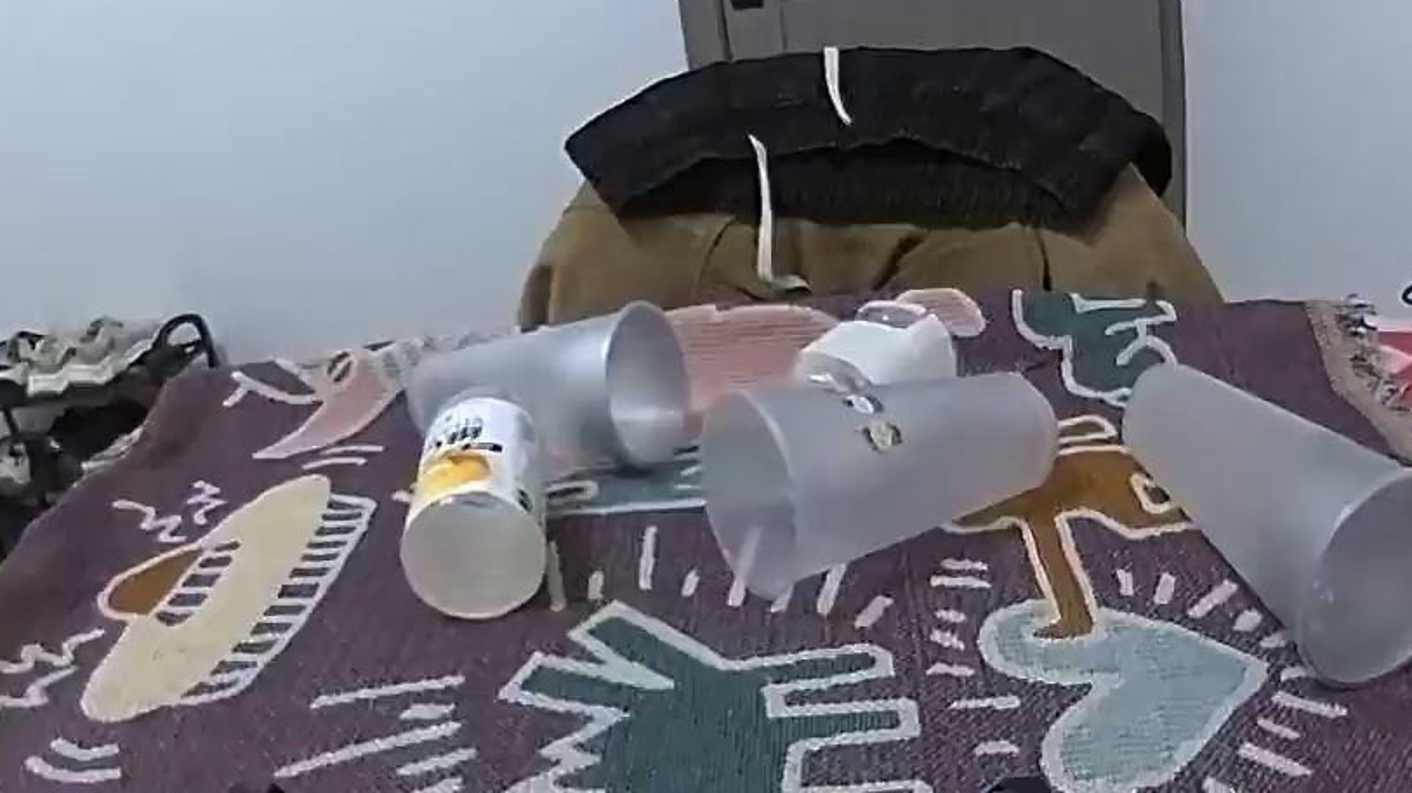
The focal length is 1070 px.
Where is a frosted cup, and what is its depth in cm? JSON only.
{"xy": [825, 469], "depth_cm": 40.6}
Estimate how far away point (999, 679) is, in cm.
37.7
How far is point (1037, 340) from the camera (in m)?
0.603
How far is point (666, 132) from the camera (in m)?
0.843
